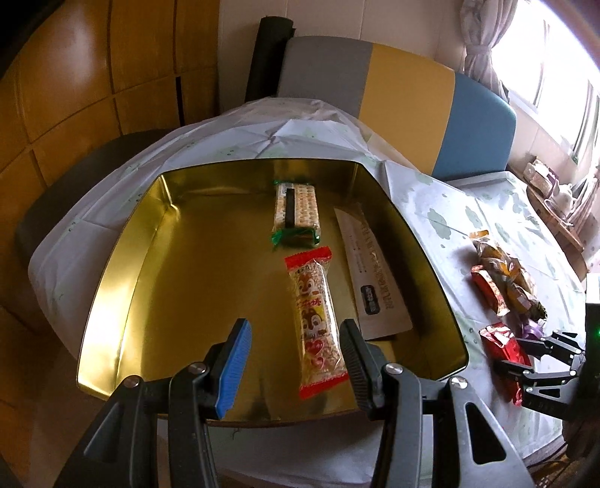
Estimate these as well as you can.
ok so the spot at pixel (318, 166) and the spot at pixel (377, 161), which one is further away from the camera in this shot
I think the spot at pixel (377, 161).
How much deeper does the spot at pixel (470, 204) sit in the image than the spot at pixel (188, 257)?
By about 149 millimetres.
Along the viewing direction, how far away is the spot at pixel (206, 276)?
214 millimetres, roughly.
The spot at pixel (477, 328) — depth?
It's about 193 millimetres away.
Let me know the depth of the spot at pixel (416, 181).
Estimated at 383 millimetres.
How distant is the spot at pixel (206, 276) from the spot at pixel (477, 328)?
Close to 300 millimetres.
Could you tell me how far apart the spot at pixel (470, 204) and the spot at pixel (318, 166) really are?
About 358 millimetres.
